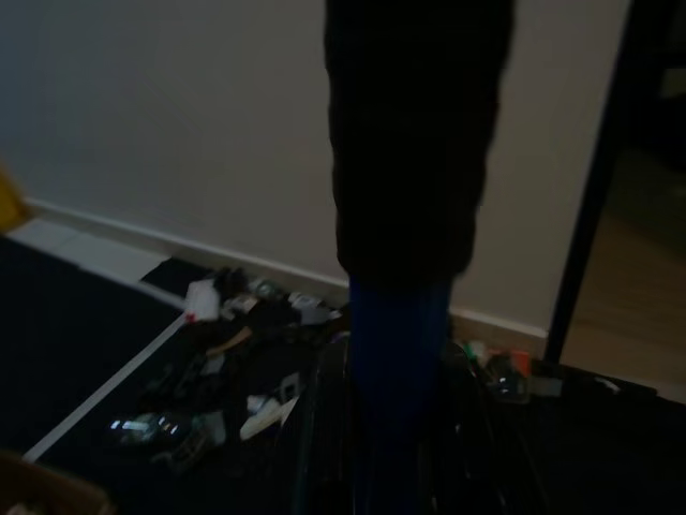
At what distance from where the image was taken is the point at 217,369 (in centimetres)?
108.7

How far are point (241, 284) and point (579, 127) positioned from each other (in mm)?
958

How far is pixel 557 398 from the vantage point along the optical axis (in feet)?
2.99

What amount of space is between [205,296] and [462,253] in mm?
1305

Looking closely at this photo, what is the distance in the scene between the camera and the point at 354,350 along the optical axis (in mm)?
75

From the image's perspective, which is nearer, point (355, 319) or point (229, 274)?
point (355, 319)

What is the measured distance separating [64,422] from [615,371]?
1.27 metres

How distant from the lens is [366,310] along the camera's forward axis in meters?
0.07

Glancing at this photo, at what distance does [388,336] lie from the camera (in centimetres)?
6.8

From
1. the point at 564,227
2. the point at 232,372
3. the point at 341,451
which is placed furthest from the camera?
the point at 232,372

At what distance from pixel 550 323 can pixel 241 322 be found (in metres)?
0.78

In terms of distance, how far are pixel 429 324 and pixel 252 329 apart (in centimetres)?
116.9

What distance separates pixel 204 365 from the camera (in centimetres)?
110.7

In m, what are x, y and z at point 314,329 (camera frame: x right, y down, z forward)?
(-0.081, 0.188, 1.138)

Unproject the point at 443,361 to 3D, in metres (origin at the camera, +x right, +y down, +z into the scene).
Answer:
(0.019, 0.020, 0.084)

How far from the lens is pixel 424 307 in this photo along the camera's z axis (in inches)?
2.64

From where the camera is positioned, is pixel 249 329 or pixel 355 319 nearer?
pixel 355 319

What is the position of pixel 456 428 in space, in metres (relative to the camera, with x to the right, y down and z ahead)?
(0.018, 0.028, 0.070)

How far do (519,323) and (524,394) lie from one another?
0.15 m

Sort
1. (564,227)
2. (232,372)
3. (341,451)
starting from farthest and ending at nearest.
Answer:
(232,372), (564,227), (341,451)

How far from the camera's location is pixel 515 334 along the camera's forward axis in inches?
38.32

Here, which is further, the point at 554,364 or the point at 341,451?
the point at 554,364

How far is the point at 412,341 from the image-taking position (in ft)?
0.23
